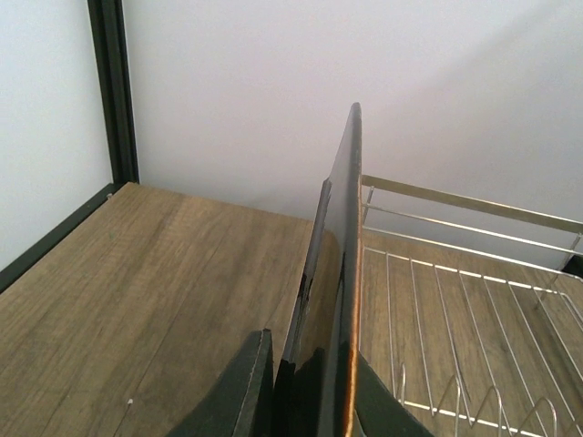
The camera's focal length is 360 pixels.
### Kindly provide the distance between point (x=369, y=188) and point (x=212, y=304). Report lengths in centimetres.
29.2 cm

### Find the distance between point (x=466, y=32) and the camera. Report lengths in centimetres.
41.8 cm

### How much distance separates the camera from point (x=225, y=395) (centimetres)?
6.2 cm

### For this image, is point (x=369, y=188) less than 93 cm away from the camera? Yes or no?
Yes

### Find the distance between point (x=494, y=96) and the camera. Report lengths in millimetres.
449 mm

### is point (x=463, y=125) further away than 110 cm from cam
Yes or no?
No

